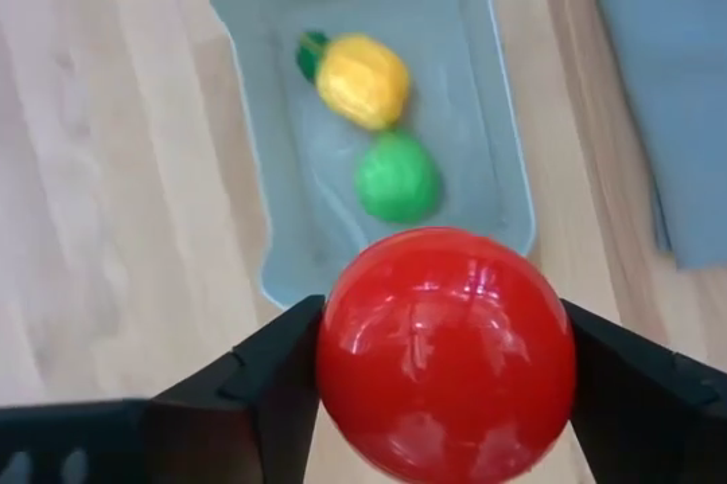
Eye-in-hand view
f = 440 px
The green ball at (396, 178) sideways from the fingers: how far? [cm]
Left 1.6 cm.
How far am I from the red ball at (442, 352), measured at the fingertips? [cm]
3.6 cm.
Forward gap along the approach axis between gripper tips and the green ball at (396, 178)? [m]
0.138 m.
